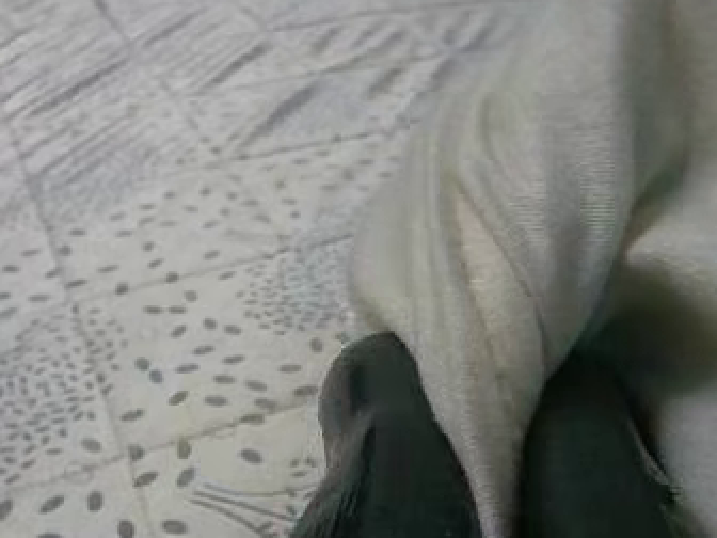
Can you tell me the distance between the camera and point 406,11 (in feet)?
2.226

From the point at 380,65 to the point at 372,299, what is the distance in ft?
1.709

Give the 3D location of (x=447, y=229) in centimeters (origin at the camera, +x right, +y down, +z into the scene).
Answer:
(0.9, -0.4, 8.4)

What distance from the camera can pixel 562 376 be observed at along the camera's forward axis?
78mm

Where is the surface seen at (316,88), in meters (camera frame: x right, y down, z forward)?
(-0.026, -0.114, 0.562)

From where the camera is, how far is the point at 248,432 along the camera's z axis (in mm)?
310

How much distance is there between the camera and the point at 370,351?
83 millimetres

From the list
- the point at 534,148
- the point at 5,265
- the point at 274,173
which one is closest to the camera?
the point at 534,148

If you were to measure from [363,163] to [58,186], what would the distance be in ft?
0.529

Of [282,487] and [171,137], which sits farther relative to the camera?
[171,137]

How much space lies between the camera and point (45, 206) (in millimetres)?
450

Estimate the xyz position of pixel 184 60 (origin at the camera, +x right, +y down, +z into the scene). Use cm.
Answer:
(-11.8, -14.1, 60.5)

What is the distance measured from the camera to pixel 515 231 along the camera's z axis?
7.9cm

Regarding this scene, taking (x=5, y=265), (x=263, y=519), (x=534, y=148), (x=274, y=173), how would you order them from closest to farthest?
(x=534, y=148) < (x=263, y=519) < (x=5, y=265) < (x=274, y=173)

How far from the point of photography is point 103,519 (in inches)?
11.10

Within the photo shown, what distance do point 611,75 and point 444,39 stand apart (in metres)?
0.568

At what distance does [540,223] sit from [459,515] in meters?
0.030

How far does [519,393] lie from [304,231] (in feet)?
1.151

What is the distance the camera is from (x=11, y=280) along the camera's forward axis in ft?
1.297

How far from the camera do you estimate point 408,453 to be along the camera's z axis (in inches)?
2.60

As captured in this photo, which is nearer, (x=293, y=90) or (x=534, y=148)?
(x=534, y=148)

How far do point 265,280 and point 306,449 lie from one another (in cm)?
10.5

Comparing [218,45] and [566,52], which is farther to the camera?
[218,45]
